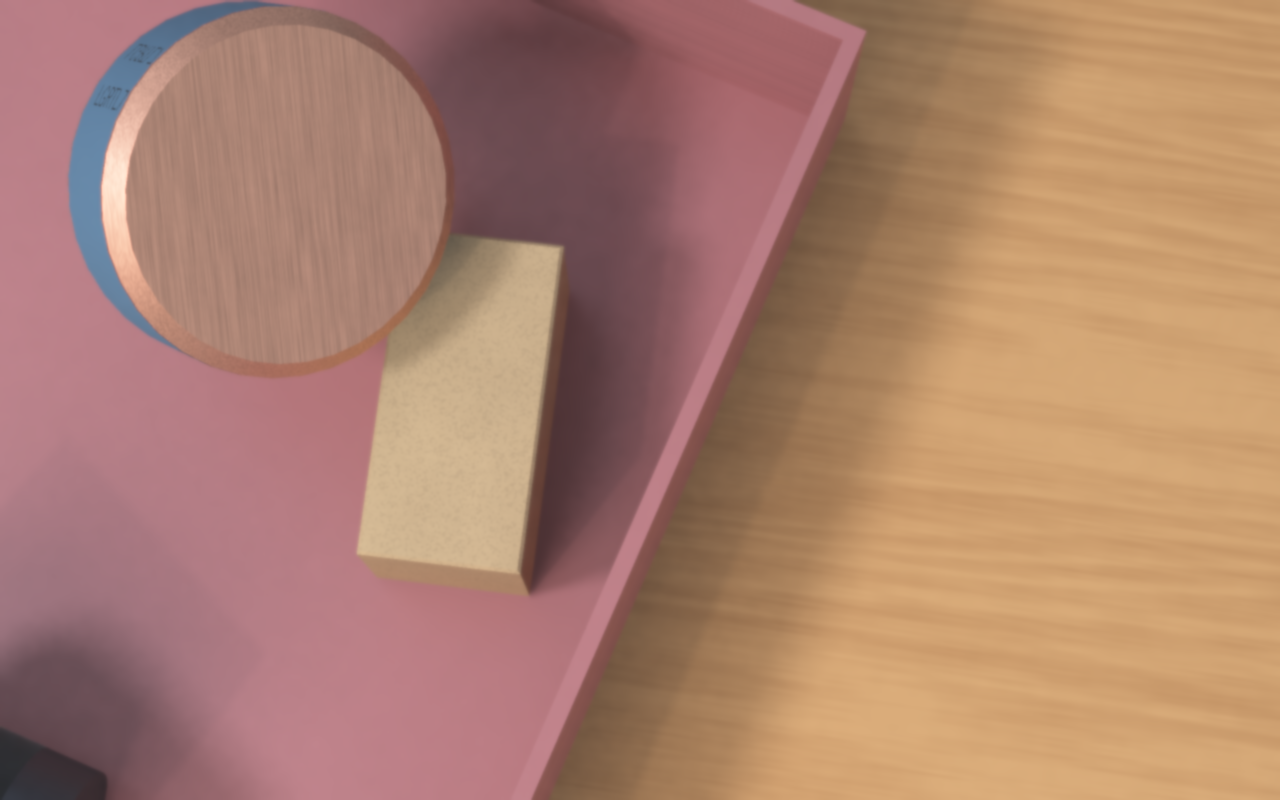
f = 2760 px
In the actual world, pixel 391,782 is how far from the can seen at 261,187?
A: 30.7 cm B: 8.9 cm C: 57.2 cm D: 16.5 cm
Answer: D: 16.5 cm
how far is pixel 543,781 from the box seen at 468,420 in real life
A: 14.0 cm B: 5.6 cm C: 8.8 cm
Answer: C: 8.8 cm
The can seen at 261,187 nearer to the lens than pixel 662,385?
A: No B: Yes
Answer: B: Yes
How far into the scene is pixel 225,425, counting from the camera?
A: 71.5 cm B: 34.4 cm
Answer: A: 71.5 cm
